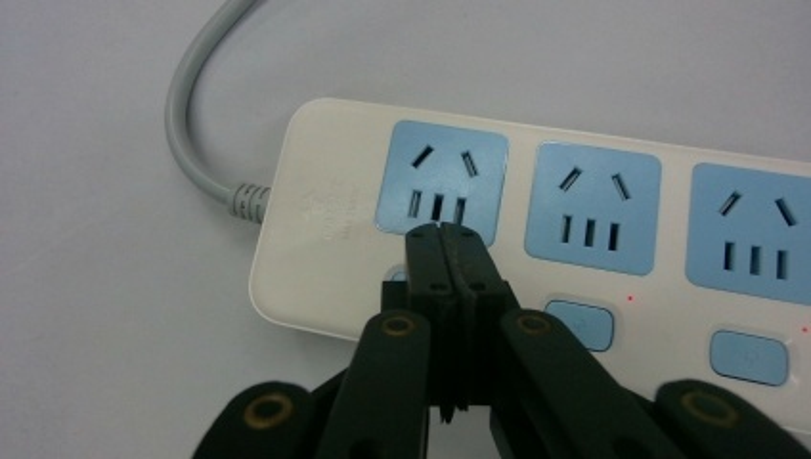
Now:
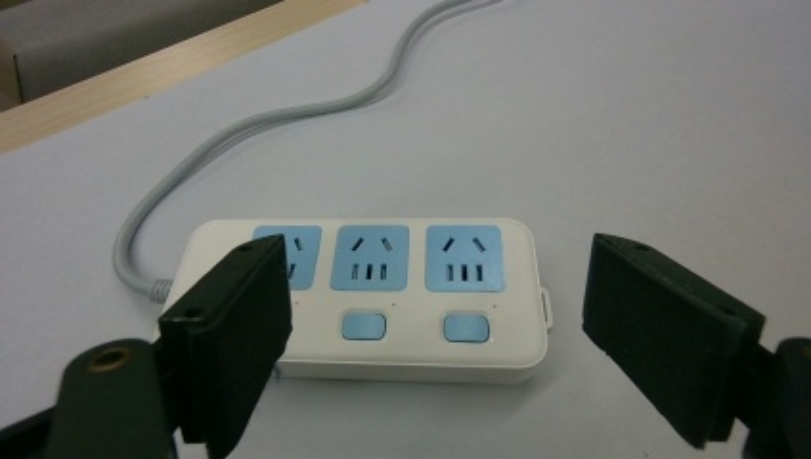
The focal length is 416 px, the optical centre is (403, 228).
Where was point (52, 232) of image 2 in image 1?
[74, 72]
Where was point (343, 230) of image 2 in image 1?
[546, 149]
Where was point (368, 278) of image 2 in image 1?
[587, 244]
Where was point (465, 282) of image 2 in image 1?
[756, 277]
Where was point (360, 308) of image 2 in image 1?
[574, 296]
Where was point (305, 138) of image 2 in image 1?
out of view
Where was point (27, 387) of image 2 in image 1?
[84, 299]
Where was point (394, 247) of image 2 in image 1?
[635, 194]
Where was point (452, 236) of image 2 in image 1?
[738, 188]
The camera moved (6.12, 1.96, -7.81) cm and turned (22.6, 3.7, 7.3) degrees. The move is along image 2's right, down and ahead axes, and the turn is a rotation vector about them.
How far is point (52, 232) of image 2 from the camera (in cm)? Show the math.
Match in image 1: (74, 72)
Lens distortion: small
Corrected for the turn = (74, 72) rotated by (-22.6, -3.7, -7.3) degrees = (38, 283)
Shift in y = 283 - 232 = 51 px
Pixels from centre = 283 - 228 = 55 px
Depth = (focal length * move down - pixels from centre * move ahead) / shift = (416 * 1.96 - 55 * (-7.81)) / 51 = (815.36 - (-429.55)) / 51 = 1244.91 / 51 = 24.4 cm
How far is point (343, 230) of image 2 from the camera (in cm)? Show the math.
Match in image 1: (546, 149)
Lens distortion: small
Corrected for the turn = (546, 149) rotated by (-22.6, -3.7, -7.3) degrees = (515, 299)
Shift in x = 515 - 343 = 172 px
Pixels from centre = 515 - 403 = 112 px
Depth = (focal length * move right - pixels from centre * move ahead) / shift = (416 * 6.12 - 112 * (-7.81)) / 172 = (2545.92 - (-874.72)) / 172 = 3420.64 / 172 = 19.9 cm
